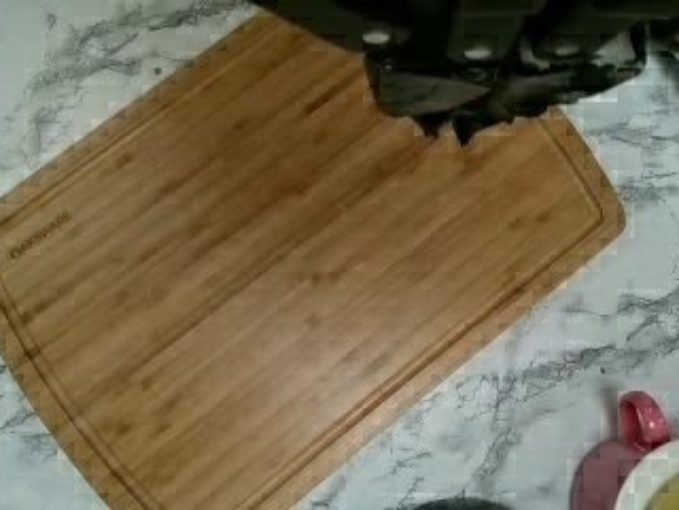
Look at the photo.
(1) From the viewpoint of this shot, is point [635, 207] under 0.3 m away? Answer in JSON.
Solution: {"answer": false}
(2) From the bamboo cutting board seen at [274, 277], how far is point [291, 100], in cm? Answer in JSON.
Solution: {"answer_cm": 13.1}
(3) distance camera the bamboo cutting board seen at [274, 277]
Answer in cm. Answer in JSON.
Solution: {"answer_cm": 46.0}
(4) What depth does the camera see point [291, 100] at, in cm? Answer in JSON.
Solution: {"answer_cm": 48.1}
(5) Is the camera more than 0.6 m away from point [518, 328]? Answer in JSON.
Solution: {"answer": false}
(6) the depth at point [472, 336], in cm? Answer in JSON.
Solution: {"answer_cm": 45.9}
